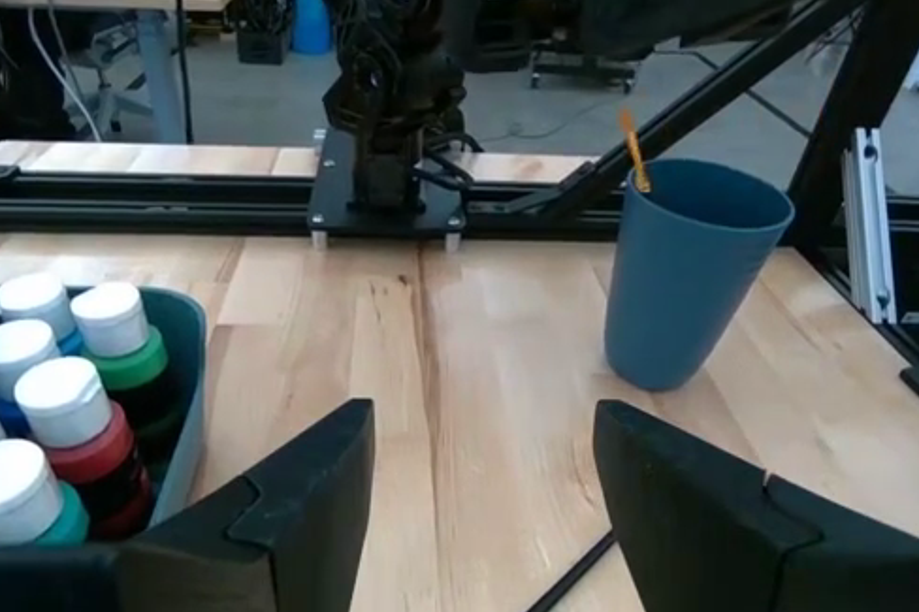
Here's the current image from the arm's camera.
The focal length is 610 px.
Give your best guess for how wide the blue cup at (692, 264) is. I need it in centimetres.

7 centimetres wide.

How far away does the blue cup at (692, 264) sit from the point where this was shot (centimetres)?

The depth is 31 centimetres.

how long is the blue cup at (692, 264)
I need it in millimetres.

134 millimetres end to end.

